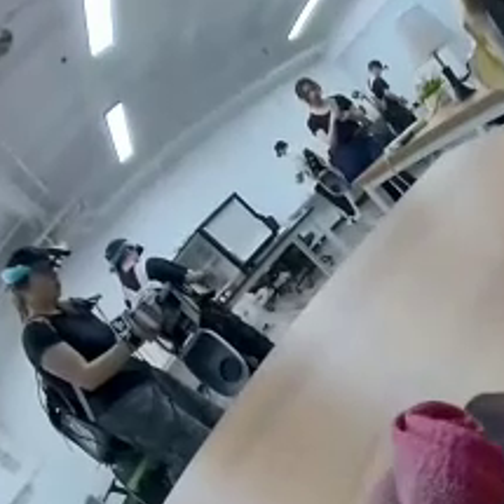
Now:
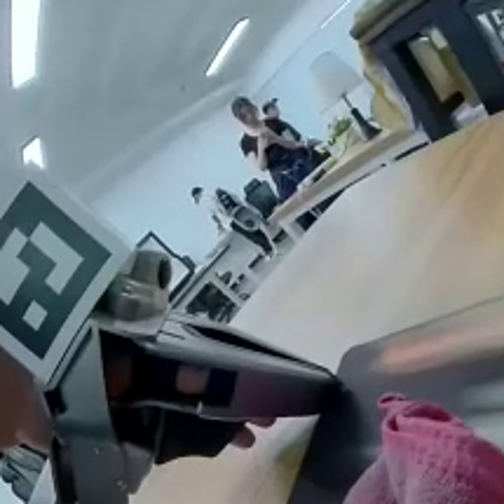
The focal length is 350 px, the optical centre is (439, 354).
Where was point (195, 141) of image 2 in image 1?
[279, 103]
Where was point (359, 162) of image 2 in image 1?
[453, 125]
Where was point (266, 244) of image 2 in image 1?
[349, 209]
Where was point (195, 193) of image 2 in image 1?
[280, 148]
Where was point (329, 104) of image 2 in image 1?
[418, 63]
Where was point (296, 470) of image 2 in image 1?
out of view
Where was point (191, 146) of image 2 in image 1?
[275, 108]
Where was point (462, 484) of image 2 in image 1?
on the gripper
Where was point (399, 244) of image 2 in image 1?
out of view
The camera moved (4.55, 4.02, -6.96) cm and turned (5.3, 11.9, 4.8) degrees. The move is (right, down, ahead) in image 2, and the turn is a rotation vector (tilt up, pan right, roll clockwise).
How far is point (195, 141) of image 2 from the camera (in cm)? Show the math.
Match in image 1: (279, 103)
Lens distortion: too large to triangulate
Depth by eye ≈ 394.4 cm
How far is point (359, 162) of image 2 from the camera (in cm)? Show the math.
Match in image 1: (453, 125)
Lens distortion: too large to triangulate
Depth by eye ≈ 111.0 cm
